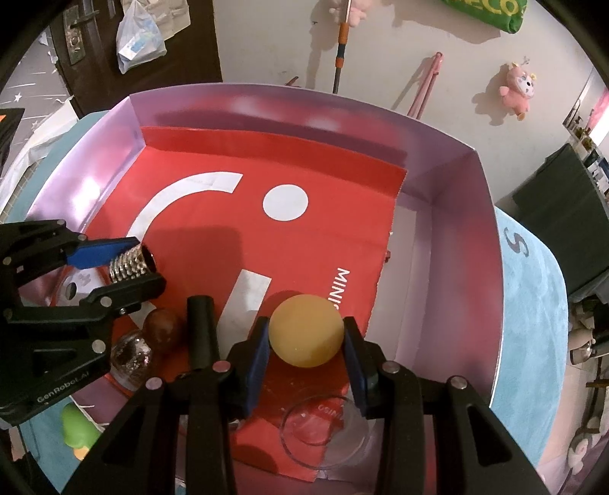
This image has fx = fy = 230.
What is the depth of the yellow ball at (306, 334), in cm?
11.5
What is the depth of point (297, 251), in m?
0.148
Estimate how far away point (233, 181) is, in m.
0.170
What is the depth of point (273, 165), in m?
0.172
